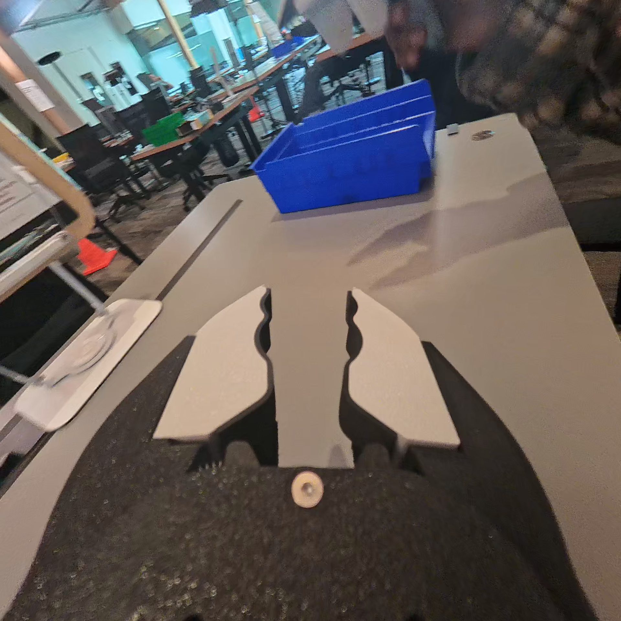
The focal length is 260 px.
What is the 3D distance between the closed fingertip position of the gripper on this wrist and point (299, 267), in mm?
263

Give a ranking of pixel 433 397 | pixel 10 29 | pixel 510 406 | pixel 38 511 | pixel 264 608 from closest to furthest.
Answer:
pixel 264 608 → pixel 433 397 → pixel 510 406 → pixel 38 511 → pixel 10 29

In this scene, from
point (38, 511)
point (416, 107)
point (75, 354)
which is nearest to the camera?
point (38, 511)

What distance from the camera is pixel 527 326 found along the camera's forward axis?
0.23 metres

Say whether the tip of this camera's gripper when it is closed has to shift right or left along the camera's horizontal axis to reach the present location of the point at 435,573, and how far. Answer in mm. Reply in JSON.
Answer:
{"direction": "right", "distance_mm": 20}

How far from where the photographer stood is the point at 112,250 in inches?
114.79

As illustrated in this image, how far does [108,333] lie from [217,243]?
255 millimetres

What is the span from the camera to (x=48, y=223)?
13.83 inches

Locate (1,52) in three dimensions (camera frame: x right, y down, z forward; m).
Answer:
(-4.730, -3.947, 3.992)

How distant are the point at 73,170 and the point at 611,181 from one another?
4981mm

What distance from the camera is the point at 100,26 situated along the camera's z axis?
4953 millimetres

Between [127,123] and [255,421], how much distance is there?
3.73 meters

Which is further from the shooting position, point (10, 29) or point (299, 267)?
point (10, 29)

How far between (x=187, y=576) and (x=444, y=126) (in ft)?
5.61

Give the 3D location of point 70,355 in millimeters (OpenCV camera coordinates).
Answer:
(-404, 76, 440)

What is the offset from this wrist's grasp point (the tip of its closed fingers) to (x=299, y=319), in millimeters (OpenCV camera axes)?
(-13, 21, 187)

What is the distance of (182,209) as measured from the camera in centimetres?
314.6

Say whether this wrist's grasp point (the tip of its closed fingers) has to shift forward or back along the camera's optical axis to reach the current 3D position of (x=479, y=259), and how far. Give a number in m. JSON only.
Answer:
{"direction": "forward", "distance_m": 0.154}

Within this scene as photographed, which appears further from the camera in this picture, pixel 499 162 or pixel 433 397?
pixel 499 162

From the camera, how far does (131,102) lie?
4.93 m

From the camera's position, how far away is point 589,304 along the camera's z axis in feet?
0.75

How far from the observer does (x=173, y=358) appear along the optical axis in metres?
0.08

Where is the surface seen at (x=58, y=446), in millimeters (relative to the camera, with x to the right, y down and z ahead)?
(-315, 170, 326)

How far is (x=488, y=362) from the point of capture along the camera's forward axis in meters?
0.23

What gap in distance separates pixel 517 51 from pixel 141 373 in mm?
532

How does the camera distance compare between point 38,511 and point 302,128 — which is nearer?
point 38,511

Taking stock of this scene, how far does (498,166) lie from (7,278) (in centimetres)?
67.6
